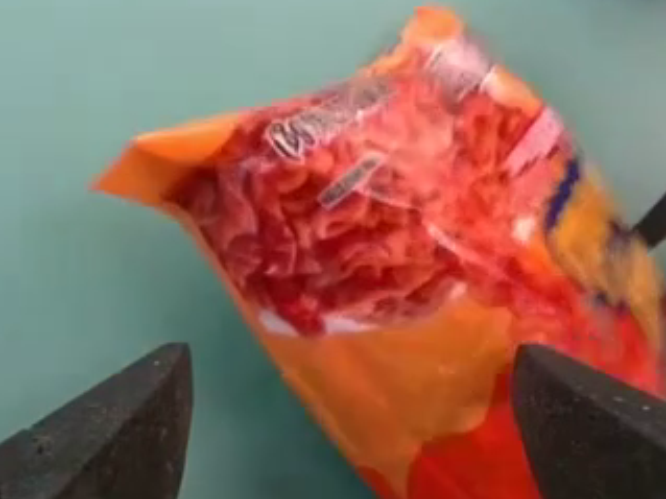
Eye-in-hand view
Prompt: In terms of distance to the camera, which is greater: the spot at [506, 11] or the red-orange packet near [414, 270]?
Response: The spot at [506, 11]

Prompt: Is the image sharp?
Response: No, it's rather blurry.

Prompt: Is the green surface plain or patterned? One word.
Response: Plain

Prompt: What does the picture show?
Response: A shiny orange and red packet with a food picture on it lies on a plain green surface, with dark gripper fingers at the lower corners.

Prompt: How far off is the spot at [608, 416] from whoever took this picture, in centimeters?
Response: 8.1cm

